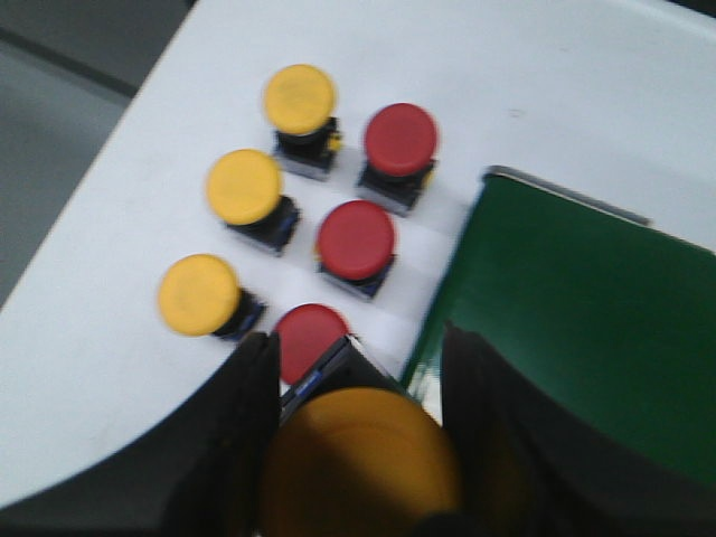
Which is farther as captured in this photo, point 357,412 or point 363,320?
point 363,320

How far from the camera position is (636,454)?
7.6 cm

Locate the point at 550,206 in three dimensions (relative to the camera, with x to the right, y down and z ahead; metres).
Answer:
(0.092, -0.018, 0.264)

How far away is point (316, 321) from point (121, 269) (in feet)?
0.501

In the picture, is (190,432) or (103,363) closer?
(190,432)

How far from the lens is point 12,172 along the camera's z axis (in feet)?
3.796

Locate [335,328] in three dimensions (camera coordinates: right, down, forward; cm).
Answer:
(-1.1, 3.8, 24.8)

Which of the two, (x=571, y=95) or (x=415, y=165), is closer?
(x=415, y=165)

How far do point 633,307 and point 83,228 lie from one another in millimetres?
311

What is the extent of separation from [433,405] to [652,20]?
30.0cm

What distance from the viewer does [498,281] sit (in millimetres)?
257

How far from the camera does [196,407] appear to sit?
3.42 inches

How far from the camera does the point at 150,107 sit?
1.191ft

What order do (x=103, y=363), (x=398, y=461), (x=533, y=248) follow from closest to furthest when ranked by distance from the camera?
1. (x=398, y=461)
2. (x=533, y=248)
3. (x=103, y=363)

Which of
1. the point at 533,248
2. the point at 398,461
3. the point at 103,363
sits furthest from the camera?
the point at 103,363

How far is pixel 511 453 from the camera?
82 millimetres

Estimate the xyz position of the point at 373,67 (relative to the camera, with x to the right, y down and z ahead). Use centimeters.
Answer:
(0.9, -11.7, 36.5)

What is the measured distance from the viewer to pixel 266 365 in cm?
11.0

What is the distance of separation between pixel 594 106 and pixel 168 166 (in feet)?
0.900

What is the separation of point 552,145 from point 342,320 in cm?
18.7

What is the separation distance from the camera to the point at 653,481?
6.7 centimetres

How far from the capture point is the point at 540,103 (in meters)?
0.354

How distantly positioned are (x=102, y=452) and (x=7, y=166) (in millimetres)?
1078
